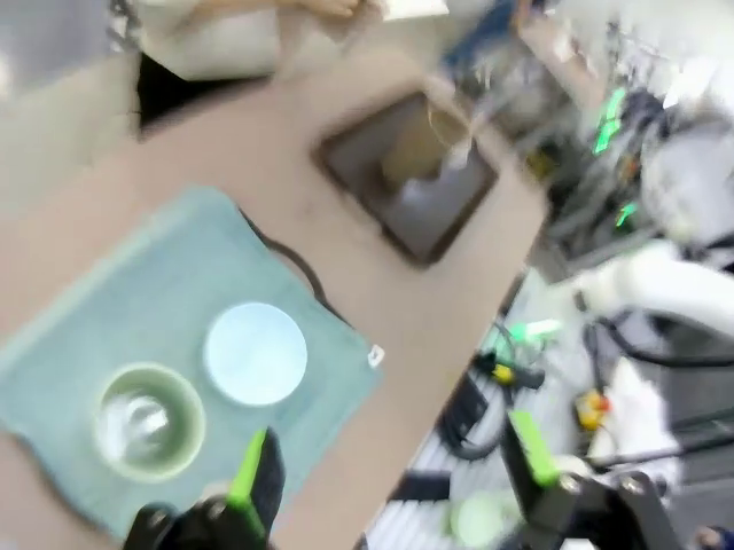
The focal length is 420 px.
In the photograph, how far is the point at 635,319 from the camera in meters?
2.10

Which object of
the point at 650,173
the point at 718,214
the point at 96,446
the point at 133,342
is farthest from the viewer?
the point at 650,173

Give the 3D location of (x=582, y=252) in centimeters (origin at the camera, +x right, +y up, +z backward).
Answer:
(155.4, 20.6, -274.9)

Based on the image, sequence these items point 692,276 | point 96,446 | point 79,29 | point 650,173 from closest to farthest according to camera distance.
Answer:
point 96,446, point 692,276, point 79,29, point 650,173

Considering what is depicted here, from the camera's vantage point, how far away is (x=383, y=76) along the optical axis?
822 mm

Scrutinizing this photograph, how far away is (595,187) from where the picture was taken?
2467 millimetres

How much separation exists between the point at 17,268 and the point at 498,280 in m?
0.78

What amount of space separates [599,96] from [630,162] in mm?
441

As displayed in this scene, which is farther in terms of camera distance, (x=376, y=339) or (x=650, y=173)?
(x=650, y=173)

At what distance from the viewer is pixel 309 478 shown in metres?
0.47

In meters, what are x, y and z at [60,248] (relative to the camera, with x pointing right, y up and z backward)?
(-0.365, 0.039, -0.402)

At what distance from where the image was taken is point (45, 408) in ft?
1.10

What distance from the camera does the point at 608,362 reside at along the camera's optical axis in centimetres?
112.8

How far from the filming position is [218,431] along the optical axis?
43.3 cm

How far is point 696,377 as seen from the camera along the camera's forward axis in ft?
8.42

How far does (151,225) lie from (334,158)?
0.32 m

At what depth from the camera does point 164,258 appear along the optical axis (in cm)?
45.7

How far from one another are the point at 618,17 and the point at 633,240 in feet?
6.44

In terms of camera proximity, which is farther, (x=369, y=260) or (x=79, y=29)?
(x=79, y=29)

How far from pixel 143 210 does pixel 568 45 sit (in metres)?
2.35

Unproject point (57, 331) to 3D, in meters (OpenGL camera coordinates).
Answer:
(-0.332, -0.054, -0.360)

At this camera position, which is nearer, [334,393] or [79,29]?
[334,393]

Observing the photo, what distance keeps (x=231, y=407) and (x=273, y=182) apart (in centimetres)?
32.2
